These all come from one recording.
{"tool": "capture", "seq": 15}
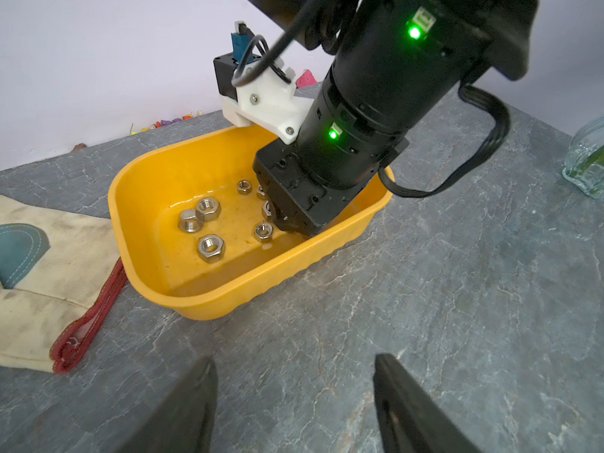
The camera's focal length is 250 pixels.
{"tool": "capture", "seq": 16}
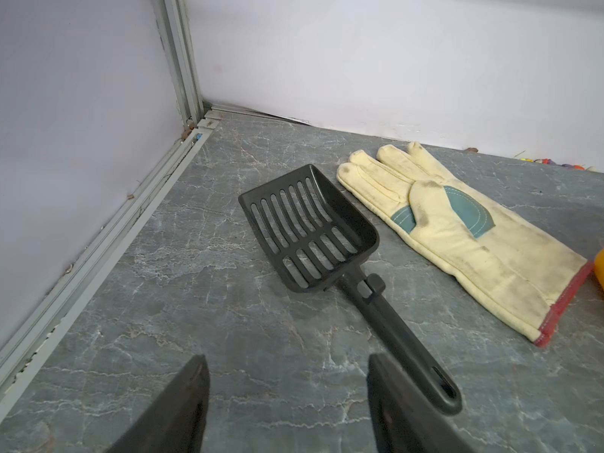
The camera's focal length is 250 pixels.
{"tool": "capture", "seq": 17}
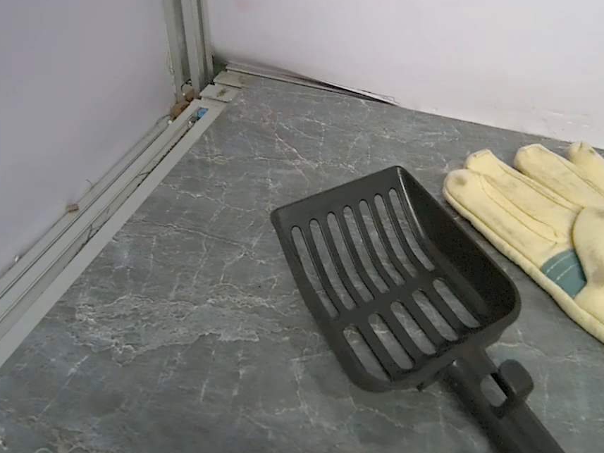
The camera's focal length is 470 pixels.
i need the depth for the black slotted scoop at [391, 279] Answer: I'd say 0.273 metres.
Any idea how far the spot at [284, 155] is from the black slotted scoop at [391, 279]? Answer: Straight line: 0.140 metres.
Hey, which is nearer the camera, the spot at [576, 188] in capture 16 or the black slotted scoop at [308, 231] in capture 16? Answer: Should be the black slotted scoop at [308, 231] in capture 16.
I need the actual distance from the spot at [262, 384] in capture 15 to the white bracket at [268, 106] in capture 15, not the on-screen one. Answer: The distance is about 0.195 metres.
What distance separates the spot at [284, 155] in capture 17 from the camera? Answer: About 0.367 metres from the camera.
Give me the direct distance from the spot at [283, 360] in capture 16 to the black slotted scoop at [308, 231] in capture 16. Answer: About 0.117 metres, straight-line.
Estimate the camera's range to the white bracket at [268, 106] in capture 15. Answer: 0.175 metres.
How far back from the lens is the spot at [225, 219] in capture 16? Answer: Estimated at 0.272 metres.
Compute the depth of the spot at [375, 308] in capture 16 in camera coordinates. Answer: It's about 0.208 metres away.
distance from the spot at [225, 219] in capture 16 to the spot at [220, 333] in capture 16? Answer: ~0.114 metres
